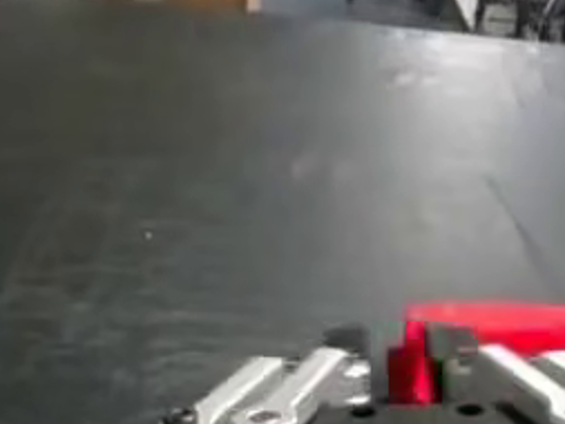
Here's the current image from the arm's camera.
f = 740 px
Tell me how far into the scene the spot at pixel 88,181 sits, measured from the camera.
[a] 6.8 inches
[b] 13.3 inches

b

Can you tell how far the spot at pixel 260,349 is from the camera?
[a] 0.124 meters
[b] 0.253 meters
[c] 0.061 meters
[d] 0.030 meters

b

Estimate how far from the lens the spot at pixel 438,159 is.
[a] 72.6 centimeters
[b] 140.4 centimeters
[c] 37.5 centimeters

c

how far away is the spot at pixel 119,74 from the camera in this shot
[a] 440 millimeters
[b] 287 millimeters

a

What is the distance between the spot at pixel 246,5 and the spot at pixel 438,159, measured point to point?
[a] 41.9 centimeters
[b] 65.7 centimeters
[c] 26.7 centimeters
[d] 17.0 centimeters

b

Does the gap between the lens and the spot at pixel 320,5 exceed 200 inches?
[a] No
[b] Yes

a

